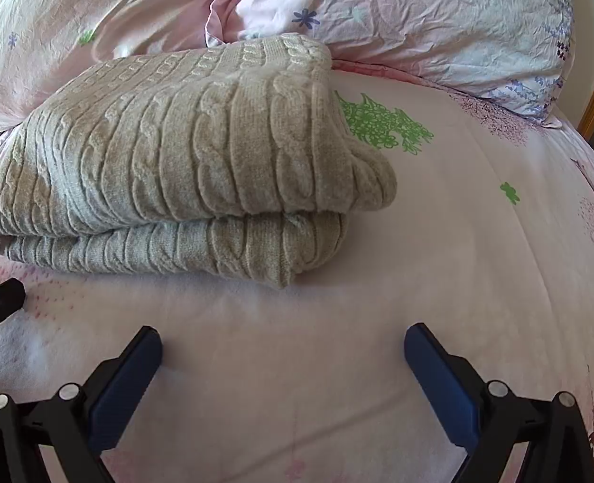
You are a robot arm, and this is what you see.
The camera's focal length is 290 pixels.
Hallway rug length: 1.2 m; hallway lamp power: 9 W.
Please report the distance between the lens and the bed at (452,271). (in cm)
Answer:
About 12.7 cm.
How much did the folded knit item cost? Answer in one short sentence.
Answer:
The photo can't show what it cost.
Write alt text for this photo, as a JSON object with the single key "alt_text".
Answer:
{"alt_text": "A folded beige cable-knit textile on a pale pink patterned sheet, with pillows behind it and dark gripper fingers in front."}
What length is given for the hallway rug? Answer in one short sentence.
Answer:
The hallway rug's length is given as 1.2 m.
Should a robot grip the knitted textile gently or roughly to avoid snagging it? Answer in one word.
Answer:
Gently
